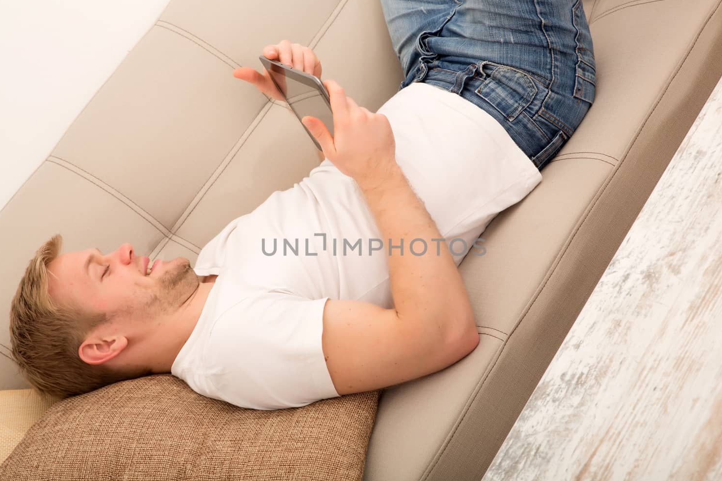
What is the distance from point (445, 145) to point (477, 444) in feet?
1.86

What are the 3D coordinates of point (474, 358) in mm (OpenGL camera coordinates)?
(197, -205, -924)

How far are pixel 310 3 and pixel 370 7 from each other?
6.2 inches

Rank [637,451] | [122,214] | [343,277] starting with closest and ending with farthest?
[637,451] → [343,277] → [122,214]

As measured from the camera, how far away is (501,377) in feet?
2.95

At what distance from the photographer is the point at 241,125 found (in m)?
1.35

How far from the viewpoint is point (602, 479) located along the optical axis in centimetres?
58

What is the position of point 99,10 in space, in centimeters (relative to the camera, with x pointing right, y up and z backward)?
(-78, 68, -162)

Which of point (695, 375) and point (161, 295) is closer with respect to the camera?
point (695, 375)

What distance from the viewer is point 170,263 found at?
1167mm

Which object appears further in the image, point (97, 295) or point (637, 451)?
point (97, 295)

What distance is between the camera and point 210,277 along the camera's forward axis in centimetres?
124

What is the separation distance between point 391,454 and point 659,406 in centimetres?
45

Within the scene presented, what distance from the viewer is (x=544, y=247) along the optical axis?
97 cm

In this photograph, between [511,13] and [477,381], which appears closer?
[477,381]

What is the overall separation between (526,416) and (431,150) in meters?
0.59

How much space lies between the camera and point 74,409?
41.4 inches

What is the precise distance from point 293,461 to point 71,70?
133 centimetres

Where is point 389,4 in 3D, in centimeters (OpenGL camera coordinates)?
(7, 59, -135)

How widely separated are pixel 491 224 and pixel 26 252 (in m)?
1.02

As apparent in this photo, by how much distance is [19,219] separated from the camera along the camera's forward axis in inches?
48.1

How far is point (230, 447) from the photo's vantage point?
2.99 feet

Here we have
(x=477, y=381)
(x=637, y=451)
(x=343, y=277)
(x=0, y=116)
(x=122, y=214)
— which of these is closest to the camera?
(x=637, y=451)
